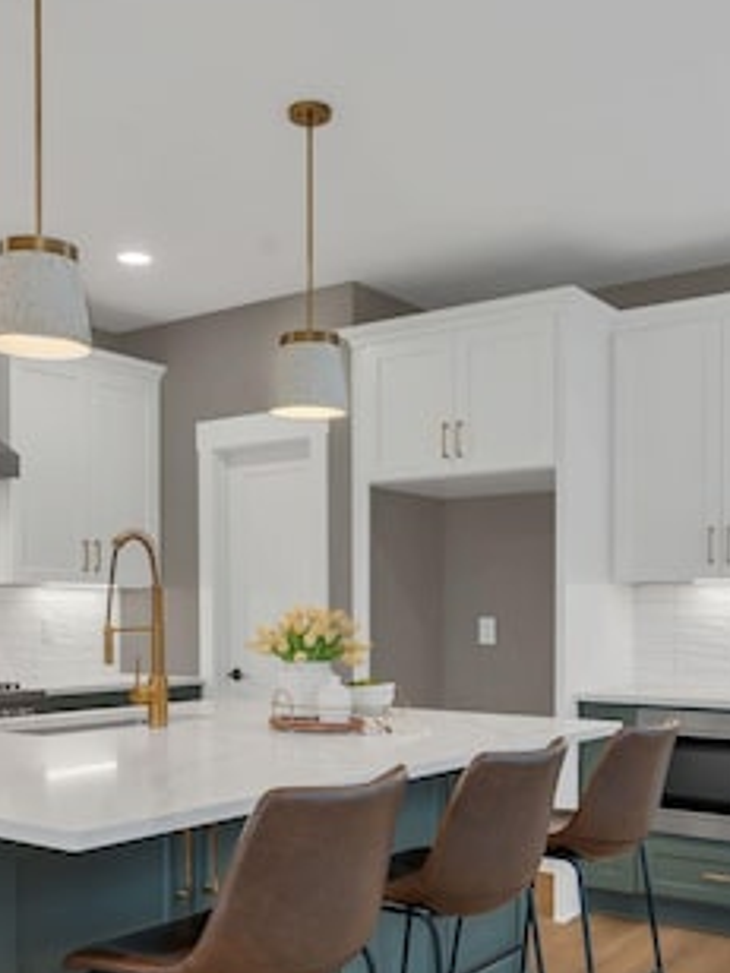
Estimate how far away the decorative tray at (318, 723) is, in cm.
311.1
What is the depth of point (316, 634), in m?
3.10
